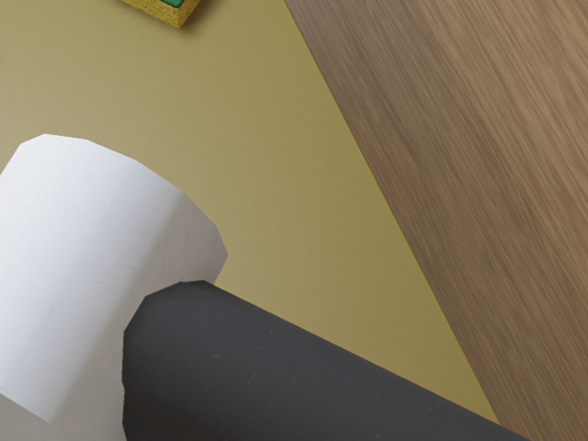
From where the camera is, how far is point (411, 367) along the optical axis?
131.4 cm

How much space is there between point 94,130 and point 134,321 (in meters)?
0.818

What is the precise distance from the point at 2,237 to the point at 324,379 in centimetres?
13.7

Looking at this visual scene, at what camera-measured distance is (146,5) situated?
1464 mm

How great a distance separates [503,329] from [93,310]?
4.040 feet

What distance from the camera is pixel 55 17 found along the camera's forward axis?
1.474m

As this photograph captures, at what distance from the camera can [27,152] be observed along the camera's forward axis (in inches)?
25.61

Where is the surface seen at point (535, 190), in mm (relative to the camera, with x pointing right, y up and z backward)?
(234, 29, -1548)

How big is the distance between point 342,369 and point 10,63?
2.921ft

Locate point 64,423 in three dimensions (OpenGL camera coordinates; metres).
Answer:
(-0.085, -0.075, -0.593)

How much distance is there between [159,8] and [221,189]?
7.46 inches

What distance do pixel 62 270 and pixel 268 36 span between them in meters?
0.883

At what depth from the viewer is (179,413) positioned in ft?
2.007

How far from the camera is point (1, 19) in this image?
1472 mm

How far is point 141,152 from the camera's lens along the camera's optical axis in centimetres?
140.7

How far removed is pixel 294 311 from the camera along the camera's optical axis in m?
1.336

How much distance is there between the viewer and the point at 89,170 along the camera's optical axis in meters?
0.629

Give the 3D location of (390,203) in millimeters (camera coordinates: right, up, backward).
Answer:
(126, 22, -2066)
